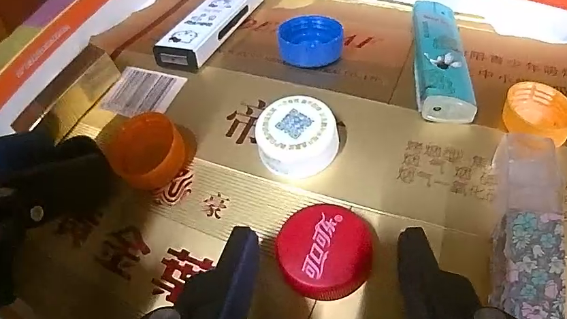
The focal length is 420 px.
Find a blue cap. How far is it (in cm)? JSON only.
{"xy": [310, 42], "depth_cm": 19.8}
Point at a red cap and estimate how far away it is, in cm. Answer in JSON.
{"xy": [325, 245], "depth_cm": 12.2}
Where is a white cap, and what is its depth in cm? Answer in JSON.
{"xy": [295, 128], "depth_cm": 14.9}
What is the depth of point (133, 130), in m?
0.156
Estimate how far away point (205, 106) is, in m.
0.176
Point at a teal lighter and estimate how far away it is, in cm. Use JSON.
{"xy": [442, 82], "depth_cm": 16.1}
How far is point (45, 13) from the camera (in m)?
0.265
